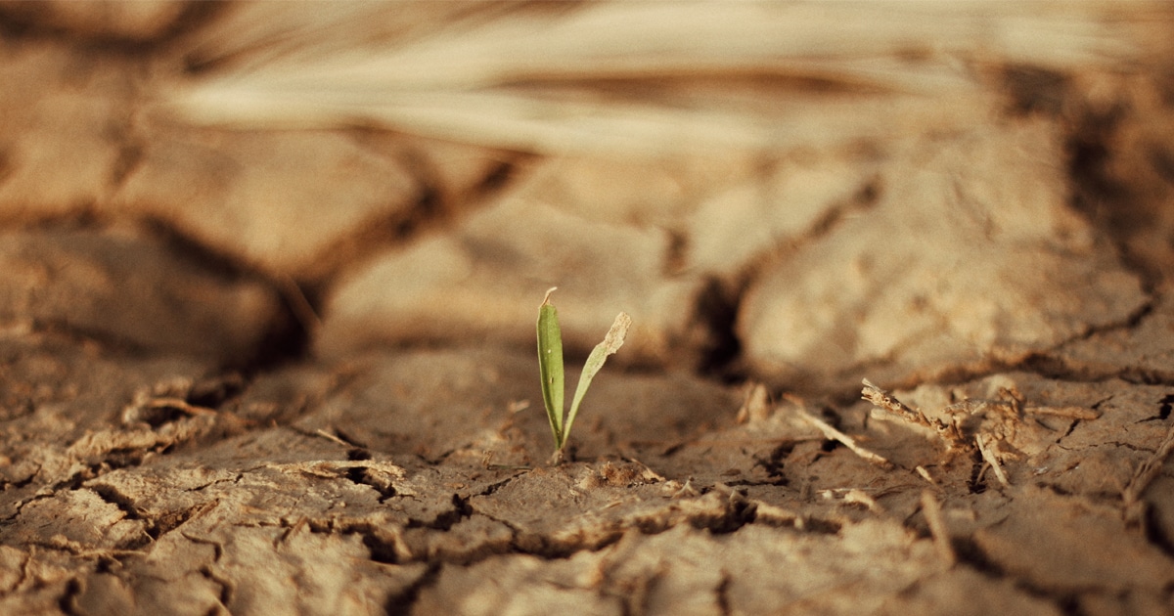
The estimated length of the green seedling seen at 556,368 is 3.0cm.
The actual length of the green leaf seen at 551,365 is close to 2.8cm.
The green leaf seen at 551,365 has a width of 0.4cm.
The width across the dry twig seen at 843,439 works out to 0.2cm.
From the look of it, the green leaf seen at 551,365 is 15.8cm from the camera.
From the dry twig seen at 843,439 to the green leaf seen at 551,365 it is 5.3cm.
